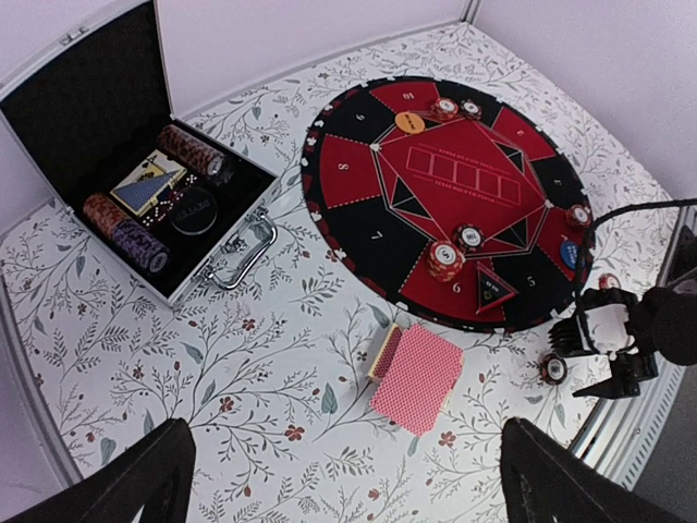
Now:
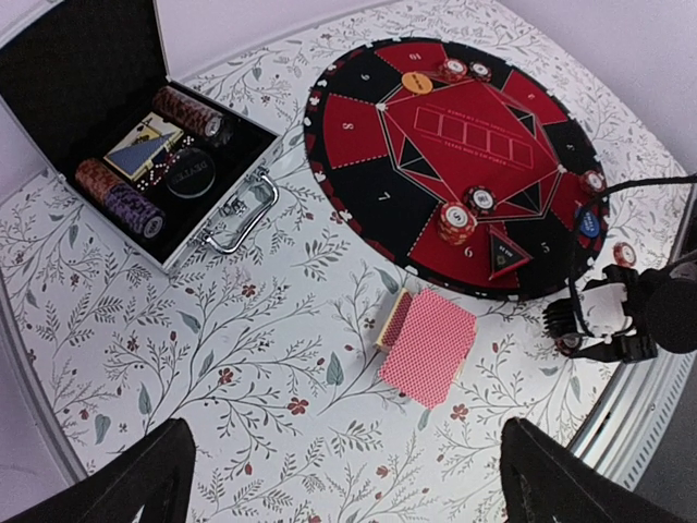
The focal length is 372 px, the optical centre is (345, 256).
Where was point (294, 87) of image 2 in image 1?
[292, 127]
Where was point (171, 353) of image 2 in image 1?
[175, 382]
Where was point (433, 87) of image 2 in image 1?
[426, 127]
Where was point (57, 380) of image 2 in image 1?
[64, 404]
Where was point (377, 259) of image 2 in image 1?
[369, 296]
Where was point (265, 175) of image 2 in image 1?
[264, 215]
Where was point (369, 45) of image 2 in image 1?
[365, 84]
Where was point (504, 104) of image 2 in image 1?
[494, 141]
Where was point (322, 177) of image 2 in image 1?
[318, 216]
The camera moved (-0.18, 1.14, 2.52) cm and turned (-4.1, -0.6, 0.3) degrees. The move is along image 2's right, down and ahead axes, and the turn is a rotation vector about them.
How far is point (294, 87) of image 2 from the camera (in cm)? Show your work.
Same point in image 1: (292, 127)
Lens distortion: too large to triangulate
Depth ≈ 49.3 cm
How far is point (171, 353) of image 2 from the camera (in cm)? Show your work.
Same point in image 1: (175, 382)
Lens distortion: too large to triangulate
Depth ≈ 33.6 cm
